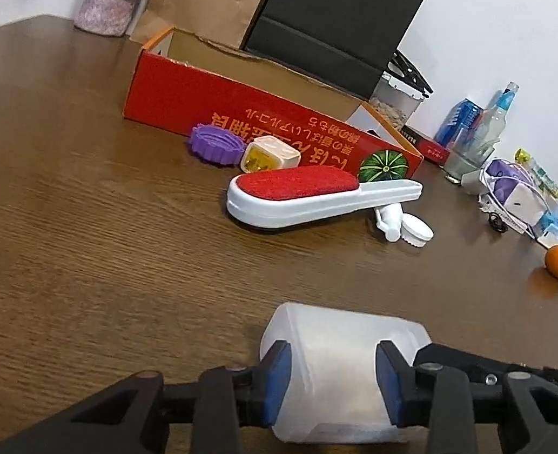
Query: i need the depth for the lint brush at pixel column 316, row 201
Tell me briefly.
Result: Approximately 31.0 centimeters.
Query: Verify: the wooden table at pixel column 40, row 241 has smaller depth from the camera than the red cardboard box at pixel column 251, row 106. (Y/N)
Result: Y
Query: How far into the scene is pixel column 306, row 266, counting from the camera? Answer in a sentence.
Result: It's about 28.9 centimeters away.
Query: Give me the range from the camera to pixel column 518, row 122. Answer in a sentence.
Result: I'd estimate 87.7 centimeters.
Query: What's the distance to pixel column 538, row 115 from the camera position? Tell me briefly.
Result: Estimated at 86.6 centimeters.
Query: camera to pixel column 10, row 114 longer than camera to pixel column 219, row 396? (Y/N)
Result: Y
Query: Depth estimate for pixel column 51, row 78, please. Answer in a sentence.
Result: I'd estimate 38.5 centimeters.
